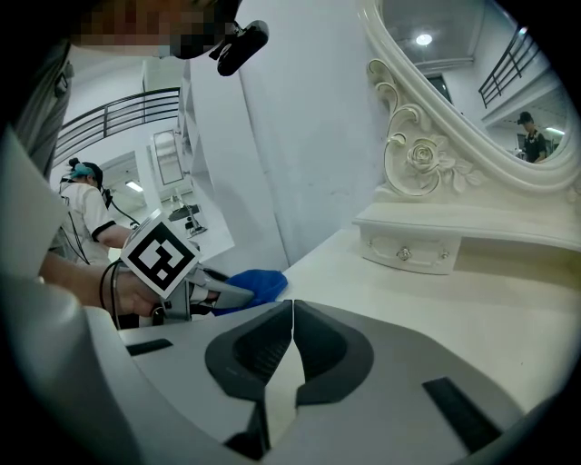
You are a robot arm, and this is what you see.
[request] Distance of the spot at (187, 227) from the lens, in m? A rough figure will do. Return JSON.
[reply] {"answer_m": 1.35}
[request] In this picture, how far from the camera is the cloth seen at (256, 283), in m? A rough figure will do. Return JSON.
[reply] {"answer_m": 0.23}
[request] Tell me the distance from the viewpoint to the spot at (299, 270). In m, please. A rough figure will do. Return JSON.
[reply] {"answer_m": 0.30}
